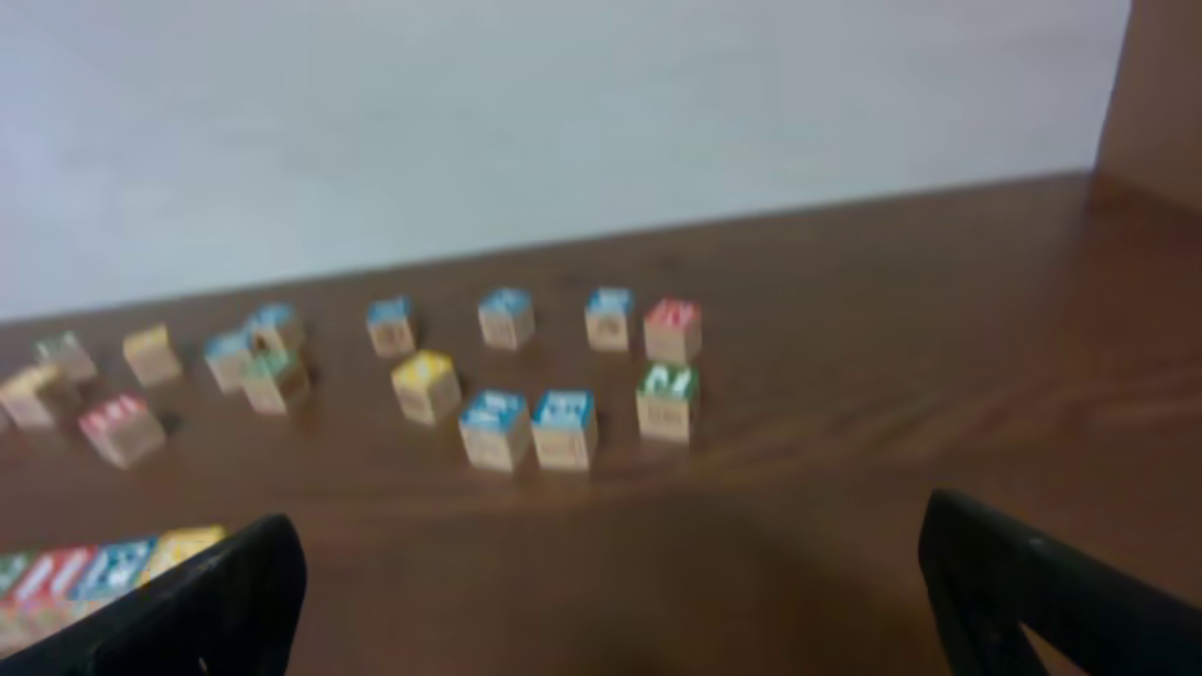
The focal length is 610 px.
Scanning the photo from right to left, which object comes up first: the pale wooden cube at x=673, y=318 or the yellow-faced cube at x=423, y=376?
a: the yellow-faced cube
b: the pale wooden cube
b
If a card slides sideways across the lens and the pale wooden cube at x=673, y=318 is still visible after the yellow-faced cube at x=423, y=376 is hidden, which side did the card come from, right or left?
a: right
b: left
b
